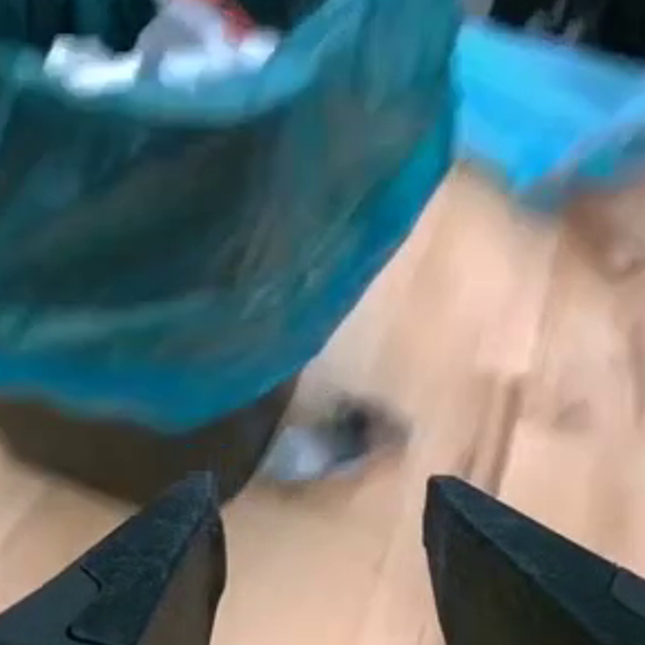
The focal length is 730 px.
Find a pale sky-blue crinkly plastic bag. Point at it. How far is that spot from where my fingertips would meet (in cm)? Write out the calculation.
Where the fingertips would meet: pixel (329, 515), depth ≈ 11.0 cm
Pale sky-blue crinkly plastic bag: pixel (572, 112), depth ≈ 53.4 cm
Forward = object depth − fingertip depth = 53.4 − 11.0 = 42.4 cm
Right of the fingertips ≈ 22.0 cm
Down from the fingertips ≈ -22.4 cm
Distance = √(forward² + right² + down²) = √(42.4² + 22.0² + (-22.4)²) = 52.8 cm
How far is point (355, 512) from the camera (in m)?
0.373
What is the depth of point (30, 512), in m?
0.363
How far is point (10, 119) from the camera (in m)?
0.185
